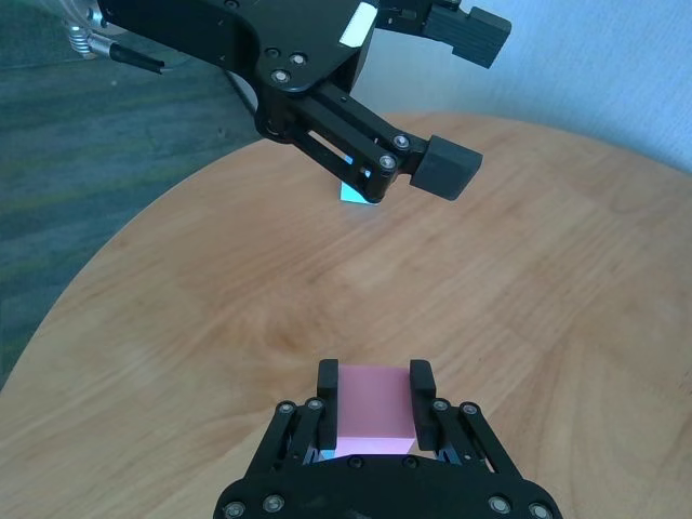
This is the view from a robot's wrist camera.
(1) Estimate, in the real 3D scene, the distance from the spot at pixel (130,313) to the spot at pixel (136,200).
a: 0.465 metres
b: 0.774 metres
c: 1.287 metres
Solution: c
(2) What's the camera's distance to the spot at pixel (71,252)?
a: 0.721 metres
b: 1.242 metres
c: 0.418 metres
Solution: b
(3) Which is the far one, the spot at pixel (136,200) or the spot at pixel (188,341)?
a: the spot at pixel (188,341)
b: the spot at pixel (136,200)
Solution: b
(4) distance camera the spot at pixel (130,313)
a: 0.145 metres
b: 0.259 metres
Solution: b
(5) How much farther from the viewer is the spot at pixel (556,131) than the spot at pixel (204,498)?
a: 0.049 metres
b: 0.107 metres
c: 0.233 metres
Solution: c
(6) Please report the distance between the lens and the spot at pixel (234,403).
a: 0.357 metres
b: 0.145 metres
c: 0.092 metres
d: 0.227 metres
Solution: d
